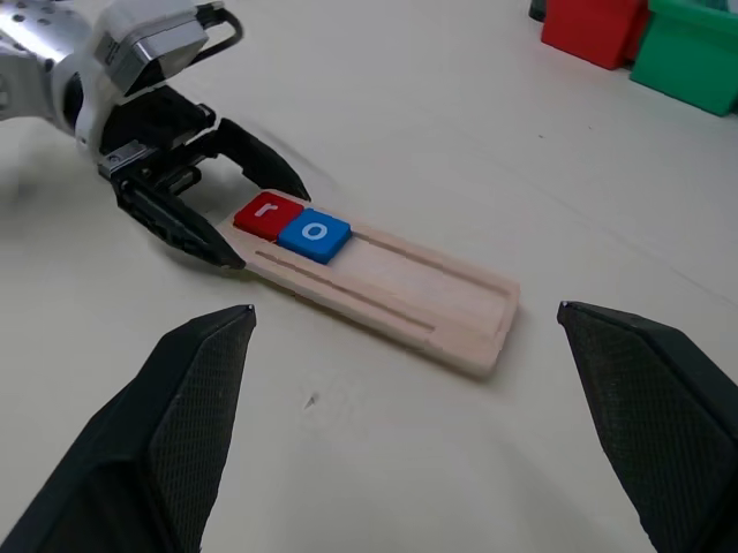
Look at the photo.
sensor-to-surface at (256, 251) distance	25 centimeters.
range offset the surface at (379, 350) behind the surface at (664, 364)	15 centimeters.
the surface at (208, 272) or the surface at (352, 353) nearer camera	The surface at (352, 353).
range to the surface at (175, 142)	25 centimeters.
